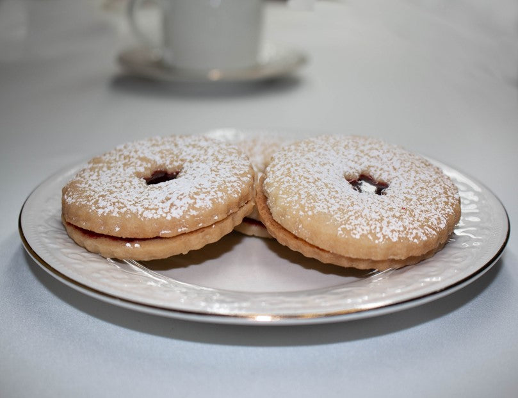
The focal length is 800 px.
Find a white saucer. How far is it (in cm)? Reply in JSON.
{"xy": [167, 73], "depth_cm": 49.2}
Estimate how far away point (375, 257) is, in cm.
28.6
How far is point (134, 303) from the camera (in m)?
0.259
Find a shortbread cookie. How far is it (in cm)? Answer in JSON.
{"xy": [358, 203], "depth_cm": 29.8}
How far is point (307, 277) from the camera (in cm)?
29.8
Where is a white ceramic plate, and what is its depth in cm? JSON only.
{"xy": [265, 267], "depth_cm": 30.5}
